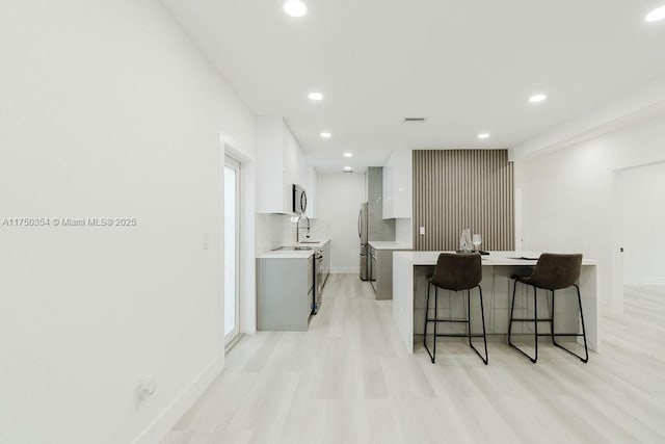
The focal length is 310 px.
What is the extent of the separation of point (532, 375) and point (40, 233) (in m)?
3.35

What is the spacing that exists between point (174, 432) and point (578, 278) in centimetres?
353

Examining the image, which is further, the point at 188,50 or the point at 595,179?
the point at 595,179

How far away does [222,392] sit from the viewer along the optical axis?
237cm

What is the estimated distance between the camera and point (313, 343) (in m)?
3.33

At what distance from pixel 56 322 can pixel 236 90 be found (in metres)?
2.52

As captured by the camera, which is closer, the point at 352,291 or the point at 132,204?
the point at 132,204

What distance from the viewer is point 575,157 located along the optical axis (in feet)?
16.6

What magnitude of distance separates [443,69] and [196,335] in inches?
114

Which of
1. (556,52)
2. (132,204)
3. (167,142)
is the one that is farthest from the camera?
(556,52)

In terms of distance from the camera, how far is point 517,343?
3.35 metres

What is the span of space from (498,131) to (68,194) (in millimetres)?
4834

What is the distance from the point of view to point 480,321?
11.1ft

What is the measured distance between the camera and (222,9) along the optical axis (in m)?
1.91

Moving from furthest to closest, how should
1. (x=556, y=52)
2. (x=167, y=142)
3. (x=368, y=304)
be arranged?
(x=368, y=304) → (x=556, y=52) → (x=167, y=142)

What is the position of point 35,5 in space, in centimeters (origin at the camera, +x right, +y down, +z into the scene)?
(-105, -76, 110)

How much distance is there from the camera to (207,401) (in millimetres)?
2234

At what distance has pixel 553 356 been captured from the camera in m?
3.02

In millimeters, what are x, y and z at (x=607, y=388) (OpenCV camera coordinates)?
(2100, 1270, 2387)

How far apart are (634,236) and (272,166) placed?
719 centimetres

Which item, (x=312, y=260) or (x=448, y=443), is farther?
(x=312, y=260)

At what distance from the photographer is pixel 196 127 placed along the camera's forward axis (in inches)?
89.4

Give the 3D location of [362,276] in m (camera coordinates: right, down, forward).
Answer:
(0.66, 1.21, 7.00)
